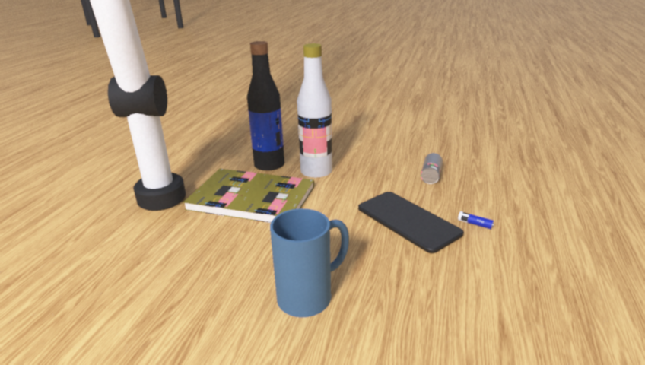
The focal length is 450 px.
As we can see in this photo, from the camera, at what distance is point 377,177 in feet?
2.716

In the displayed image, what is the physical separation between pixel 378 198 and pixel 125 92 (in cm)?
41.8

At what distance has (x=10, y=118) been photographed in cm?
115.0

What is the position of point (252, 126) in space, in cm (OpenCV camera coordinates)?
(-12.7, -10.2, 82.8)

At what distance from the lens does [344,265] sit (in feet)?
2.004

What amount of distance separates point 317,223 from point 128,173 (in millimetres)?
495

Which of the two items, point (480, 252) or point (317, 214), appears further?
point (480, 252)

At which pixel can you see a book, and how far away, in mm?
[249,195], 753 mm

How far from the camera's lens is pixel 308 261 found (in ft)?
1.615

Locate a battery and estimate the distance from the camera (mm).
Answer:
(431,168), 787 mm

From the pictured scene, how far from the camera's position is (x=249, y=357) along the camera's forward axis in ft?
1.580

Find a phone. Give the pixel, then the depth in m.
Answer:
(411, 222), 0.683 m

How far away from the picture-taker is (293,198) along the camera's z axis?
2.433 ft

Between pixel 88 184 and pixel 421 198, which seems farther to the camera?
pixel 88 184

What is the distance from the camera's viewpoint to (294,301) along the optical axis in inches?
20.46

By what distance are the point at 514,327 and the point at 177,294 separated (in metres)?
0.402

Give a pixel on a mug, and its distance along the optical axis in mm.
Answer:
[304, 260], 490 mm

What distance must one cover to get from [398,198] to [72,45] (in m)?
1.780

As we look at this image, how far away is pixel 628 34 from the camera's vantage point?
1.860m

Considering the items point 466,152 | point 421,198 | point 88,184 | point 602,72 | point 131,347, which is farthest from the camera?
point 602,72

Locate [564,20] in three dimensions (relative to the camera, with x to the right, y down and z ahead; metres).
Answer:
(1.164, -0.780, 2.181)
